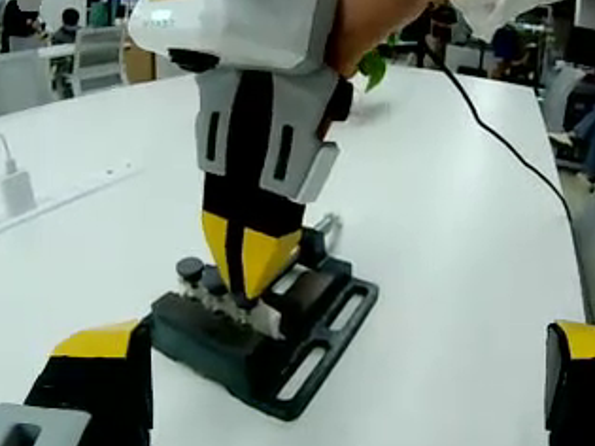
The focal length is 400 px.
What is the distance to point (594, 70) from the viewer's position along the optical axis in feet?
6.993

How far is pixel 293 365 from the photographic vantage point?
0.257 metres

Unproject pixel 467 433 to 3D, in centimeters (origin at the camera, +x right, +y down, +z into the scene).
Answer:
(9.9, 13.5, 20.5)

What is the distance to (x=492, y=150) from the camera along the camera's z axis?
71.9 centimetres

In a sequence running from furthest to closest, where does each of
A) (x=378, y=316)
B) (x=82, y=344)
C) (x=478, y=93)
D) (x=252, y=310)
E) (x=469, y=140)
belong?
(x=478, y=93) → (x=469, y=140) → (x=378, y=316) → (x=252, y=310) → (x=82, y=344)

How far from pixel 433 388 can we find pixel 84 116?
93.1cm

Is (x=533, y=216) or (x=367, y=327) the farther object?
(x=533, y=216)

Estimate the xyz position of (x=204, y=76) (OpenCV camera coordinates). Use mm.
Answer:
(-51, -76, 198)

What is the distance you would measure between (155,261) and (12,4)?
4.010 metres

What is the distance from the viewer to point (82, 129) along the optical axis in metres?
0.739

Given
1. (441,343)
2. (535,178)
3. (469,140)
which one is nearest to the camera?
(441,343)

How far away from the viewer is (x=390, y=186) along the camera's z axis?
0.547 metres

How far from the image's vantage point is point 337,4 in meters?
0.163

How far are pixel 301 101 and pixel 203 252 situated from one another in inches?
9.73

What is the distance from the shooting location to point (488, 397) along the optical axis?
8.97 inches

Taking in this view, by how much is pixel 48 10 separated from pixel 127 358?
546.1cm

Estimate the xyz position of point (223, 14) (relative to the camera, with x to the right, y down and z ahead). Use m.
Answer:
(-0.027, -0.070, 0.121)

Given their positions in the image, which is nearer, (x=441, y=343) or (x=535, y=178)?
(x=441, y=343)

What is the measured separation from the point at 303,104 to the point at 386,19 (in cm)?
5.9

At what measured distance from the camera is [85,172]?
1.770 ft

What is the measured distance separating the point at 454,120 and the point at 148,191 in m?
0.781

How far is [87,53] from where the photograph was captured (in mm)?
2570

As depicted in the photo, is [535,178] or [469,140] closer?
[535,178]
